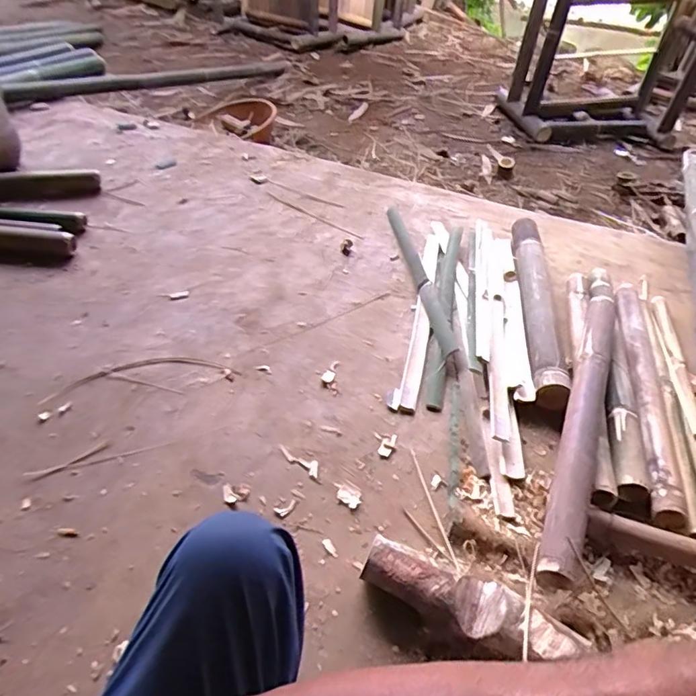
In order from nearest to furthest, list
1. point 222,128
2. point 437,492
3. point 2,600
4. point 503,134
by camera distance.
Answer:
1. point 2,600
2. point 437,492
3. point 222,128
4. point 503,134

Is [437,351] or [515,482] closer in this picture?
[515,482]

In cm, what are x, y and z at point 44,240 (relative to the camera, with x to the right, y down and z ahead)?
(-68.0, -24.2, 118.2)

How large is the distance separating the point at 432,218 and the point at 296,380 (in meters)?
0.744

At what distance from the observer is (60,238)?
1201 millimetres

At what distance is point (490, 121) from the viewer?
2.507 metres

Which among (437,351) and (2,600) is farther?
(437,351)

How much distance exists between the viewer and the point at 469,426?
38.95 inches

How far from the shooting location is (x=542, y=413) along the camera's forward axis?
1022mm

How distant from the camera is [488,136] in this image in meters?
2.432

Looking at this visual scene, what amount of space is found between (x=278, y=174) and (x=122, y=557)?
1.205m

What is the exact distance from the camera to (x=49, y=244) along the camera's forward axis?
1.190m

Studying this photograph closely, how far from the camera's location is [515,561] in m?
0.814

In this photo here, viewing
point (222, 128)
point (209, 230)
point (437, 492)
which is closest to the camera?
point (437, 492)

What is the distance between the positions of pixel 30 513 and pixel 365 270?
2.857 feet

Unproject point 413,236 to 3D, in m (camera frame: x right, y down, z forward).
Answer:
(0.180, -0.307, 1.449)

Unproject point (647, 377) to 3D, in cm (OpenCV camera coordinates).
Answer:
(60.4, 5.9, 106.4)

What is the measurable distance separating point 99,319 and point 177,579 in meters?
0.831

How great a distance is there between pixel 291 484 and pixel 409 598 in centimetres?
26.9

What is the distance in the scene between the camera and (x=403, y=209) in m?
1.559

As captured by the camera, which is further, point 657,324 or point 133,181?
point 133,181

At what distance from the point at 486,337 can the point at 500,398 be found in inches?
5.90

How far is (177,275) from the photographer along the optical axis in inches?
48.35
